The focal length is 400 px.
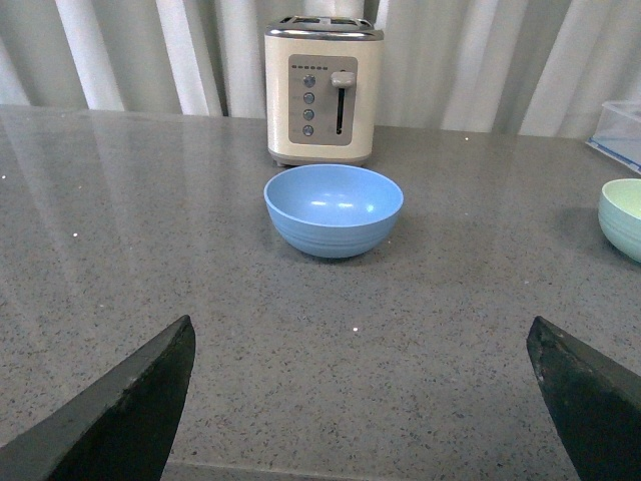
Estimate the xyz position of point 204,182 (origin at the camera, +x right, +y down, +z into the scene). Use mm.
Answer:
(-154, -85, 532)

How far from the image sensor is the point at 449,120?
764 mm

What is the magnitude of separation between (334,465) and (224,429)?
6.6 centimetres

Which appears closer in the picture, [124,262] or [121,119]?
[124,262]

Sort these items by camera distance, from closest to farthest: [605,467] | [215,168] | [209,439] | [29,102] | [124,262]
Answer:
[605,467]
[209,439]
[124,262]
[215,168]
[29,102]

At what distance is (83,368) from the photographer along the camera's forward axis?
0.264 m

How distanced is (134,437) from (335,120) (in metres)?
0.495

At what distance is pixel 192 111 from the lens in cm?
79.5

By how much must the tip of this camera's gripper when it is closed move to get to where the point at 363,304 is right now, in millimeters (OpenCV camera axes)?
(27, 26, 231)

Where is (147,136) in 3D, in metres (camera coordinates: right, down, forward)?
(-0.296, -0.188, 0.682)

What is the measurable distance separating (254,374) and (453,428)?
128 millimetres

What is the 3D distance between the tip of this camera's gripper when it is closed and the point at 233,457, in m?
0.157

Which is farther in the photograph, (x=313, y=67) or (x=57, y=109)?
(x=57, y=109)

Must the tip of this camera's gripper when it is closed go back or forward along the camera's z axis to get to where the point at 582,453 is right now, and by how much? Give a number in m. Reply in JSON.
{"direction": "back", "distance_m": 0.020}

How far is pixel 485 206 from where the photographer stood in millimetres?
500

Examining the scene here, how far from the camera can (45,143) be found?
634mm

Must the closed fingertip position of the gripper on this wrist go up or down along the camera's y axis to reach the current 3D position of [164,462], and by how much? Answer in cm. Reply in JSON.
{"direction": "down", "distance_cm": 2.6}

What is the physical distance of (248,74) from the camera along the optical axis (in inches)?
29.05

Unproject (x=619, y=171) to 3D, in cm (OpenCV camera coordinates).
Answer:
(48.0, -12.0, 63.5)

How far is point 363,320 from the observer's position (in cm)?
31.5

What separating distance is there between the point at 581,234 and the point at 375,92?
0.298m

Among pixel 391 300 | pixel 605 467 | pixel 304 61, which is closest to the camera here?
pixel 605 467

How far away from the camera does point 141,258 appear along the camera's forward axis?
0.377 m

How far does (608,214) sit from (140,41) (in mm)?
795

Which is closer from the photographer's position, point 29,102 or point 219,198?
point 219,198

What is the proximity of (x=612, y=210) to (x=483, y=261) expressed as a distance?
139 millimetres

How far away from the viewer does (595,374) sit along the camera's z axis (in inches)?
3.05
